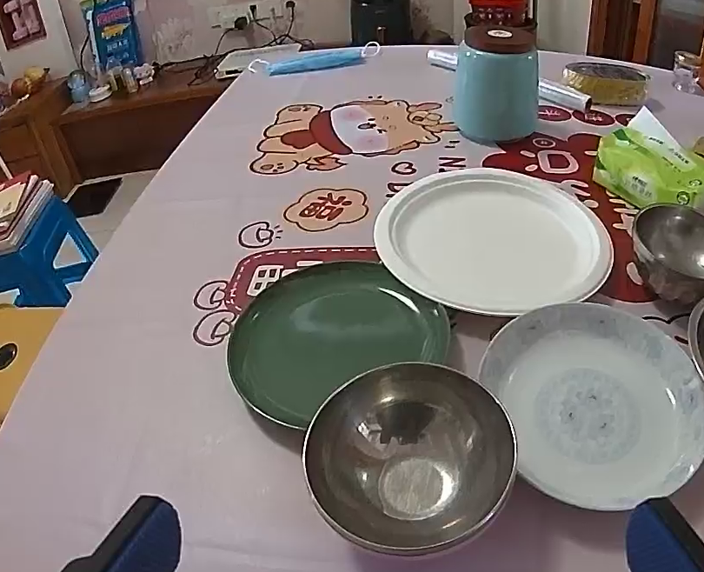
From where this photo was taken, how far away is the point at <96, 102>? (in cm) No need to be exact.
214 centimeters
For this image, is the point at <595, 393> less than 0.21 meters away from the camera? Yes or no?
No
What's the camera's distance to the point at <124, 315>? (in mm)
502 millimeters
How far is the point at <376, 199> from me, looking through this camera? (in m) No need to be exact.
0.59 meters
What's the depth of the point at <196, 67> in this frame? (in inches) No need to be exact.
87 inches
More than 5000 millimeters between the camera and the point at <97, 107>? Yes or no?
No
